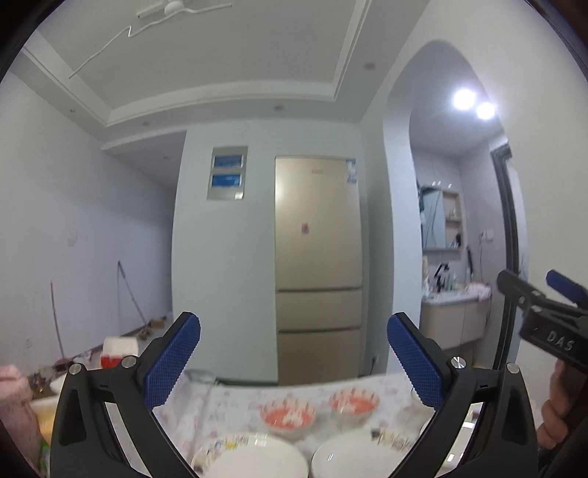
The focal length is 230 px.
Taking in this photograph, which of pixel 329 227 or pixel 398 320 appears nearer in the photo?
pixel 398 320

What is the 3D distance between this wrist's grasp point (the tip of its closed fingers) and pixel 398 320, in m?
0.06

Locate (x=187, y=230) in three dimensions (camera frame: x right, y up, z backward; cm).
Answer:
(-90.1, 14.6, -176.4)

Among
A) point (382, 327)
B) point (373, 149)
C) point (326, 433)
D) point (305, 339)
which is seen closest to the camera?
point (326, 433)

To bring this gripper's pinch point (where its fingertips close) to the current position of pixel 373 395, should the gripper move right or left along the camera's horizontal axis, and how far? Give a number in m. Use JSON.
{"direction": "right", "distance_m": 0.196}

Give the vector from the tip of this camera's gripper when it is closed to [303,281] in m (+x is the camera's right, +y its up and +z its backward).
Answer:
(0.056, -0.154, -1.145)

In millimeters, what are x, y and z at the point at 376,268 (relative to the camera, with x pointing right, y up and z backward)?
(643, -157, -1657)

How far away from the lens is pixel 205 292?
1.74 metres

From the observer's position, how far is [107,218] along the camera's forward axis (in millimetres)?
2083

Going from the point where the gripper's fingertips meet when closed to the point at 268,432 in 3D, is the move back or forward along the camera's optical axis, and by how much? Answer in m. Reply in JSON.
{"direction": "forward", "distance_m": 0.248}

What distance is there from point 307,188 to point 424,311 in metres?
1.22

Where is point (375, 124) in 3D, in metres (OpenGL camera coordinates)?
(0.661, 0.997, -1.533)

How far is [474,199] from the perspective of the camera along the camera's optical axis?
1.72m

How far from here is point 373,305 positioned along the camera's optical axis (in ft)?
5.56

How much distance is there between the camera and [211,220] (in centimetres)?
178.0

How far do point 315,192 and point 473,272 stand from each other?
1852 millimetres

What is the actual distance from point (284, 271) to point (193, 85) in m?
1.79

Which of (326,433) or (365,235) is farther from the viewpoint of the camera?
(365,235)

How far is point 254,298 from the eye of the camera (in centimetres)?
176.1

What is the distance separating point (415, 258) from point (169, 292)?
3838 millimetres

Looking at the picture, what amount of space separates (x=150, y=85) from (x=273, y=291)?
7.137 ft

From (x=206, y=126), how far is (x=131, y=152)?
3.850 feet

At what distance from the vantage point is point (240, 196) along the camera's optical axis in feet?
5.91

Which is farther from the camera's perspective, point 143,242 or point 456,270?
point 143,242

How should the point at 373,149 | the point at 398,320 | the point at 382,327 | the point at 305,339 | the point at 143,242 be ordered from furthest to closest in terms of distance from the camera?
1. the point at 143,242
2. the point at 373,149
3. the point at 382,327
4. the point at 305,339
5. the point at 398,320

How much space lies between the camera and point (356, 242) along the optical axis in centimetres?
130.9

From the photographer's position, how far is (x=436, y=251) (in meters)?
1.80
